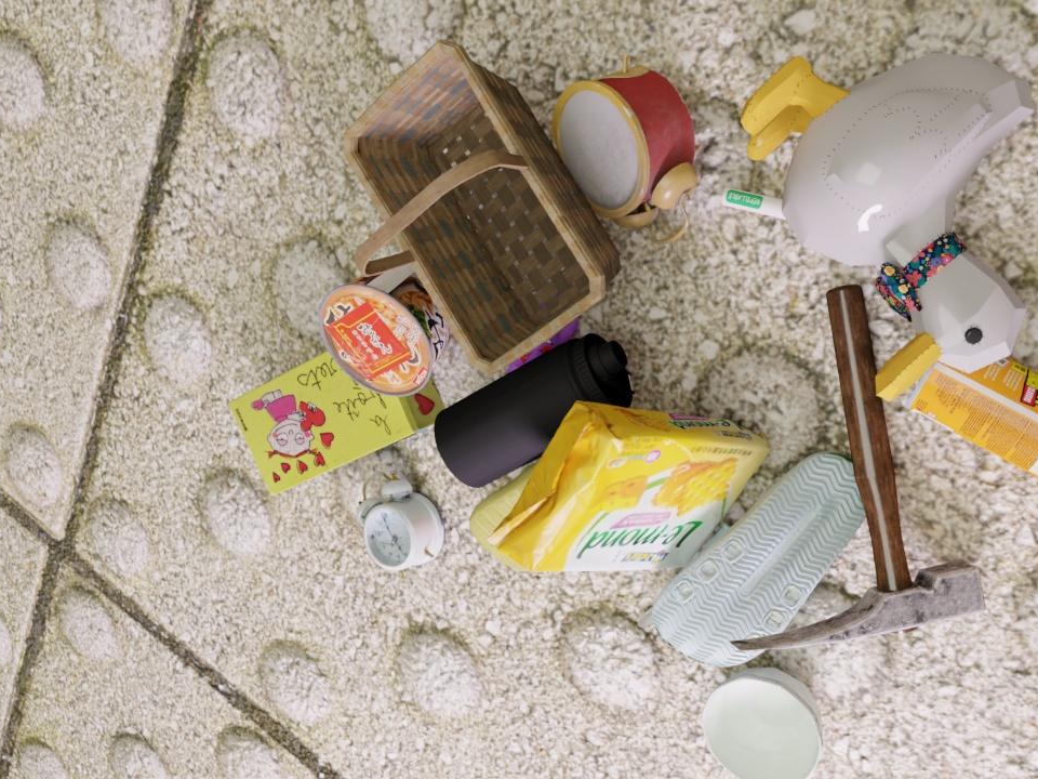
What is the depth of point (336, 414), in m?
1.046
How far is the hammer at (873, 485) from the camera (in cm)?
84.5
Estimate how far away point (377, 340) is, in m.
0.917
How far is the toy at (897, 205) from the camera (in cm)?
75.6
